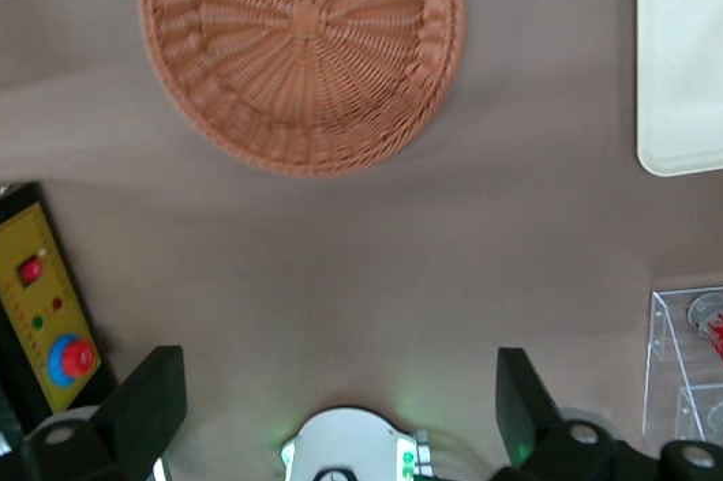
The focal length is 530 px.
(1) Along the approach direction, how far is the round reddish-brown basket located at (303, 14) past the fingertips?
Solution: 37.9 cm.
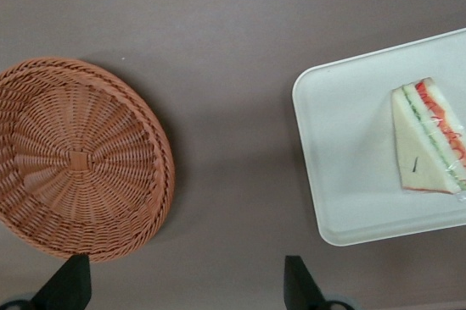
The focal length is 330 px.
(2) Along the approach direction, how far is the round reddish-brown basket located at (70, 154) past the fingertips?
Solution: 32.4 cm.
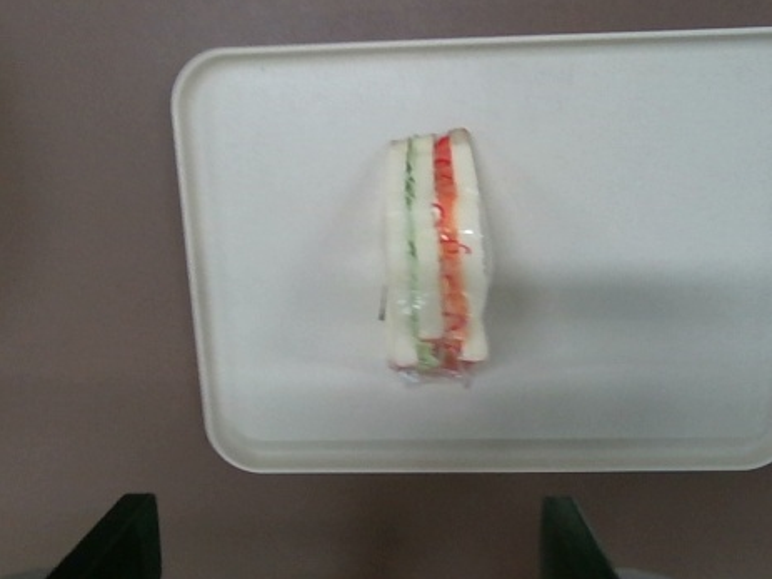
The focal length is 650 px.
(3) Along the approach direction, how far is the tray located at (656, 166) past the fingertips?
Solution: 23.3 cm.
